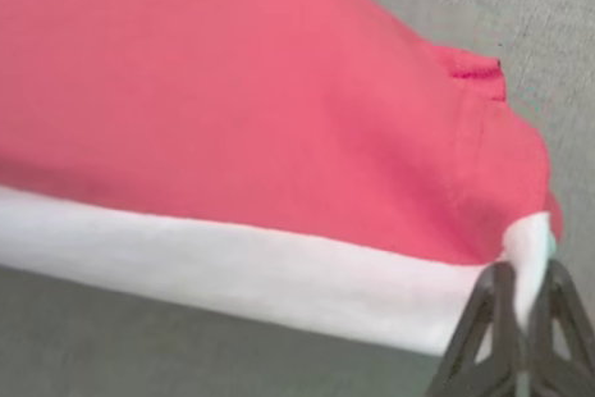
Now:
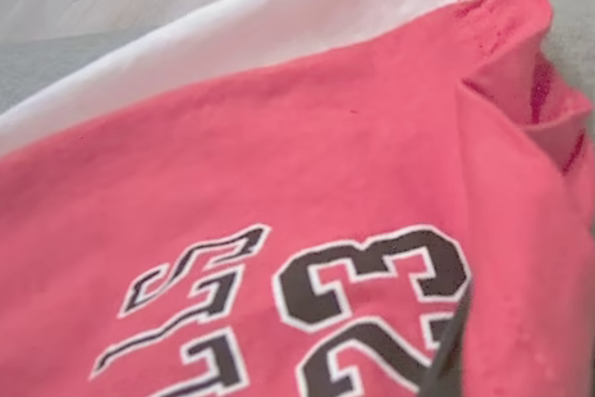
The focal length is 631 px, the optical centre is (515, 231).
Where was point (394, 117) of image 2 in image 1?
out of view
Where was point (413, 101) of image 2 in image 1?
out of view
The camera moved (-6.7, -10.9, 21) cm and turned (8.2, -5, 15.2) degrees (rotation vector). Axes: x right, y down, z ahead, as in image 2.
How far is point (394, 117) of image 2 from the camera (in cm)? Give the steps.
Same point in image 1: out of view, so can't triangulate
Depth ~ 12.7 cm
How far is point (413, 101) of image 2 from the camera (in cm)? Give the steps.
Same point in image 1: out of view, so can't triangulate
Depth ~ 12.9 cm
